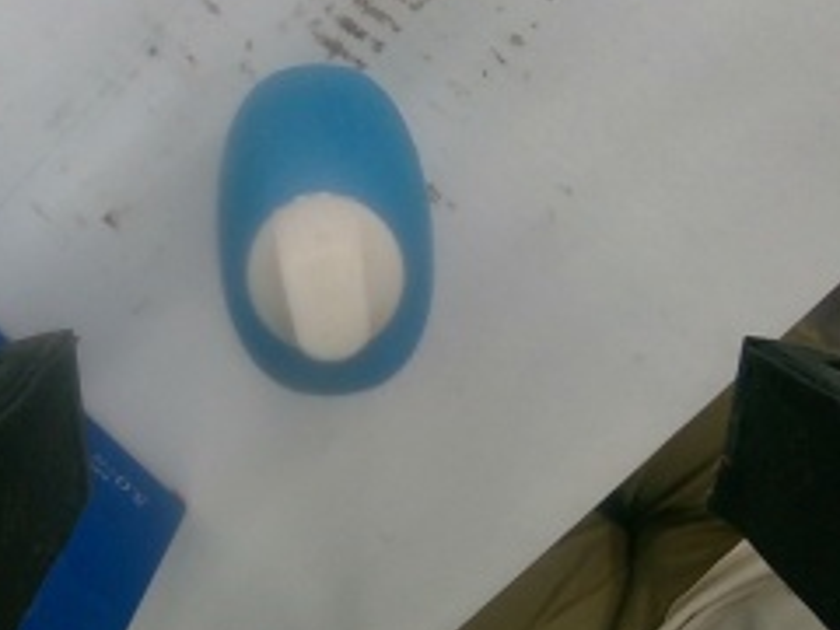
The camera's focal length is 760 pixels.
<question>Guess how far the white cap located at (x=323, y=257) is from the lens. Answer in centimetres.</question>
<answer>About 15.1 cm.</answer>
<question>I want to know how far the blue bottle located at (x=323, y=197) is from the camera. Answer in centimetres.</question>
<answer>Looks like 15.9 cm.</answer>
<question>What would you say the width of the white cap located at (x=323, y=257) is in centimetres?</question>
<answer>Maybe 3.2 cm.</answer>
